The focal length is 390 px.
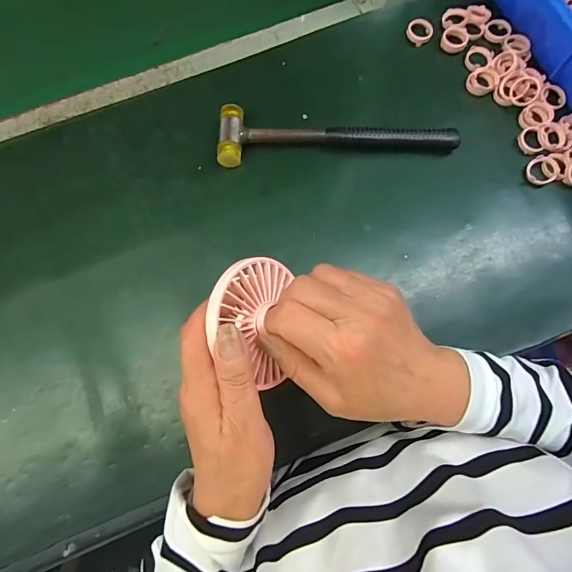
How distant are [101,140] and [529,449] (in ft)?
1.530

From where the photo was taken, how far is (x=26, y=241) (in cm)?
38.5

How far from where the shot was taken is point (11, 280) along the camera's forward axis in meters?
0.377

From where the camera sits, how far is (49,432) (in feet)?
1.127

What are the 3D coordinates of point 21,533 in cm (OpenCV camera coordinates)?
(-22.1, 20.7, 32.6)

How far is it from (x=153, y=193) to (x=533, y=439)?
1.271ft

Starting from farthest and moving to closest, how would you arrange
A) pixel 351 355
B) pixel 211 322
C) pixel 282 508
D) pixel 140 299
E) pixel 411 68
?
pixel 411 68
pixel 140 299
pixel 282 508
pixel 211 322
pixel 351 355

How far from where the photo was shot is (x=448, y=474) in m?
0.247

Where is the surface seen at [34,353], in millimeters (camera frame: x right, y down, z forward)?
(-233, 63, 361)

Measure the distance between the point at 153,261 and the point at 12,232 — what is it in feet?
0.475

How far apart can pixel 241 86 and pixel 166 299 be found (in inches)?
9.72

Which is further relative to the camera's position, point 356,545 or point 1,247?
point 1,247

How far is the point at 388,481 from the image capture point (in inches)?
10.34

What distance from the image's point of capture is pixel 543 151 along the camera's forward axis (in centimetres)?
39.3

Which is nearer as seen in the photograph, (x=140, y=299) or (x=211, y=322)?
(x=211, y=322)

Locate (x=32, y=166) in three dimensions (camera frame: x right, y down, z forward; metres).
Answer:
(-0.262, -0.123, 0.404)

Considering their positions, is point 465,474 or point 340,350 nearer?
point 340,350

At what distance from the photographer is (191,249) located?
0.383m

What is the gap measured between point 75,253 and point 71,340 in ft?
0.283

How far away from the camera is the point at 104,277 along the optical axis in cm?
37.9

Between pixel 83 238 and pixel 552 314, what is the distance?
0.457 meters

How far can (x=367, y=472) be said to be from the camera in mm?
276

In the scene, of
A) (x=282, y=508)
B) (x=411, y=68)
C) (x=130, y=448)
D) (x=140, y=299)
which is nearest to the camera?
(x=282, y=508)
